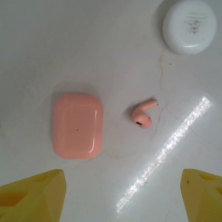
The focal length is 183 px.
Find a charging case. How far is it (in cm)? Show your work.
Location: (77, 125)
Edge pixels: (78, 93), (78, 159)
Apparent size = 159 - 93 = 66 px
Actual size ≈ 5.9 cm
Distance = focal length · actual size / apparent size = 183 · 5.9 / 66 = 16.4 cm
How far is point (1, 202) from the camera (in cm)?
6.5
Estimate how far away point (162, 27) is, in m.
0.18
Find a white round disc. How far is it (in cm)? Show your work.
Location: (189, 25)
Edge pixels: (162, 27), (216, 27)
Apparent size = 216 - 162 = 54 px
Actual size ≈ 4.9 cm
Distance = focal length · actual size / apparent size = 183 · 4.9 / 54 = 16.6 cm
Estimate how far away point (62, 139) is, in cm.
15.7
